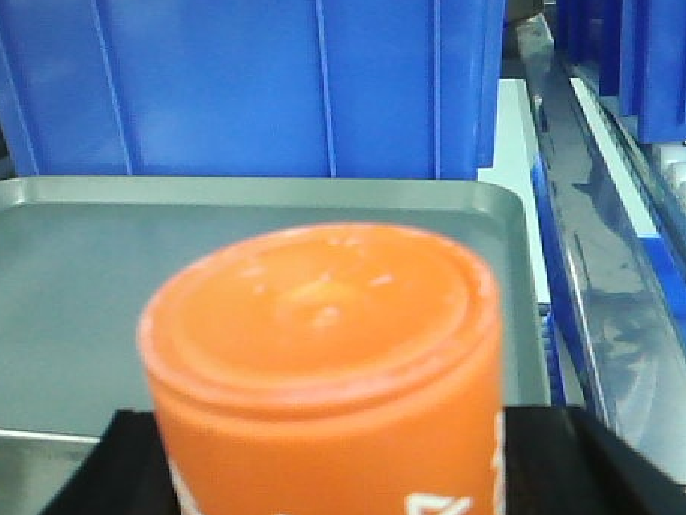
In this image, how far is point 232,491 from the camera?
0.263 ft

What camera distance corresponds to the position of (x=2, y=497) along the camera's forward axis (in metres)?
0.252

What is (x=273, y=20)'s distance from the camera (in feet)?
1.402

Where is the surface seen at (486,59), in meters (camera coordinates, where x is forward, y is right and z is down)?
(0.436, 0.084, -0.117)

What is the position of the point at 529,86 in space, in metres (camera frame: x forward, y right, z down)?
(0.643, 0.162, -0.149)

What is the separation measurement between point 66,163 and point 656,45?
420 millimetres

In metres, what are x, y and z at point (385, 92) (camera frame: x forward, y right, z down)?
(0.439, 0.025, -0.098)

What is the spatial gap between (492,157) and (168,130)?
0.207 metres

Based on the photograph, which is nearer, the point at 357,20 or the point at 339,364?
the point at 339,364

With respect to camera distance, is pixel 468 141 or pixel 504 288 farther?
pixel 468 141

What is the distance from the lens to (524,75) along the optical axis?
0.685m

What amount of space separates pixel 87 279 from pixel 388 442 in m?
0.344

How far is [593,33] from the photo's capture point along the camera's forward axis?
0.666 meters

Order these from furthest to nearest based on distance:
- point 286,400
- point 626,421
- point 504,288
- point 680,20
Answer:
point 680,20, point 504,288, point 626,421, point 286,400

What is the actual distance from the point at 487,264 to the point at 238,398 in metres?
0.325

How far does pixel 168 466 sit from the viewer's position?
0.312 feet

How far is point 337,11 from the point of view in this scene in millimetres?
419

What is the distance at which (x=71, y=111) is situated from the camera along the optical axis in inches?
18.75

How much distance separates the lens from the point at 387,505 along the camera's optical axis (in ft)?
0.257

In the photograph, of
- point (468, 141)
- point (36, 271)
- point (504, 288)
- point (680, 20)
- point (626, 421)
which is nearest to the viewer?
point (626, 421)

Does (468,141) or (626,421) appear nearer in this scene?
(626,421)

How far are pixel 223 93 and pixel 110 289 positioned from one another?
0.148 metres

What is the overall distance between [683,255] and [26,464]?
1.215ft
